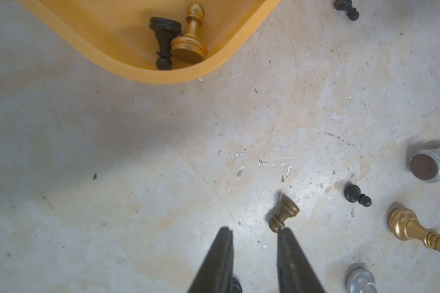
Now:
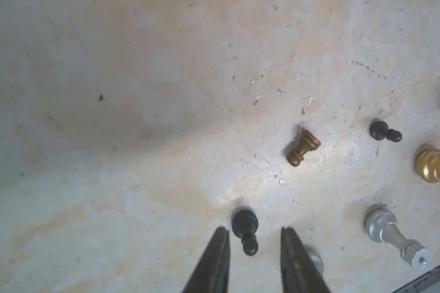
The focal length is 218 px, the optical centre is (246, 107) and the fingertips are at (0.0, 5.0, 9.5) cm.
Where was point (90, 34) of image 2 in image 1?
[90, 120]
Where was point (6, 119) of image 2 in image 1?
[0, 200]
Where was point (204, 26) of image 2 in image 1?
[193, 109]
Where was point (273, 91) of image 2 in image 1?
[255, 162]
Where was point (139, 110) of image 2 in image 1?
[130, 186]
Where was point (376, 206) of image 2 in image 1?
[356, 265]
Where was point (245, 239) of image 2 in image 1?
out of view
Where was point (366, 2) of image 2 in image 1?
[333, 83]
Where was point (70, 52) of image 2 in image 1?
[69, 136]
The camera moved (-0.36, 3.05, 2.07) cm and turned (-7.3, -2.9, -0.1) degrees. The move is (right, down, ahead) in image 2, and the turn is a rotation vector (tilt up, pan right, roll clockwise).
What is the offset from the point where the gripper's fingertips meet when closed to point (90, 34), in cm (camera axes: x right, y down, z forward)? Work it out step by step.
In image 1: (90, 120)
Lens distortion: small, but non-square pixels can throw off triangulation
Depth by eye ≈ 13.4 cm
Right of the camera ≈ -9.6 cm
Down from the camera ≈ -4.3 cm
Offset = (right, down, depth) − fingertips = (-9.6, -4.3, 13.4) − (0.0, 5.0, 9.5) = (-9.6, -9.3, 3.9) cm
Between the fingers? no
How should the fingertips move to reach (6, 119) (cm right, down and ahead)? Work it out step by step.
In image 1: (0, 200)
Lens distortion: small, but non-square pixels can throw off triangulation
Depth by eye ≈ 13.2 cm
Right of the camera = (x − centre x) × depth ÷ focal length = (6 − 246) × 13.2 ÷ 218 = -14.5 cm
Down from the camera = (y − centre y) × depth ÷ focal length = (119 − 107) × 13.2 ÷ 218 = 0.7 cm
Offset = (right, down, depth) − fingertips = (-14.5, 0.7, 13.2) − (0.0, 5.0, 9.5) = (-14.5, -4.3, 3.7) cm
Between the fingers? no
